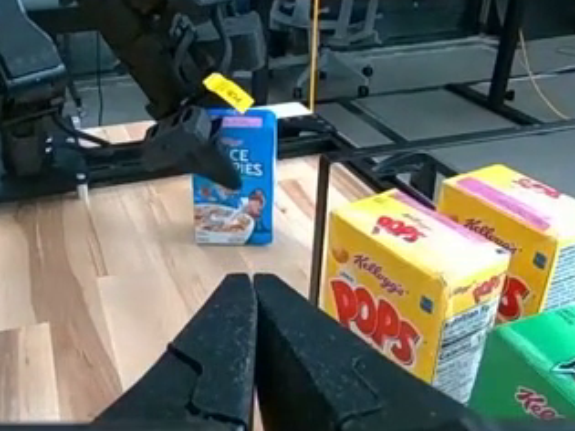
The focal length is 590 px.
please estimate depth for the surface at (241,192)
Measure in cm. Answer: 54.8cm
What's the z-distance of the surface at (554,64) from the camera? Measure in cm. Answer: 445.6cm
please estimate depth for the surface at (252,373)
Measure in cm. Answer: 7.2cm
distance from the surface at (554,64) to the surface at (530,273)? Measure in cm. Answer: 462.8cm
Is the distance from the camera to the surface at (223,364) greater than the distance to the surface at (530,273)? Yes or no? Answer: no
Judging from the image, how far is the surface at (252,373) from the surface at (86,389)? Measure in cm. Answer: 37.3cm
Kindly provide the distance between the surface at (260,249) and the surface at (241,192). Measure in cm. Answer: 6.1cm
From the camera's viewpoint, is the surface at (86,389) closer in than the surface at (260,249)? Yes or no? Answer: yes
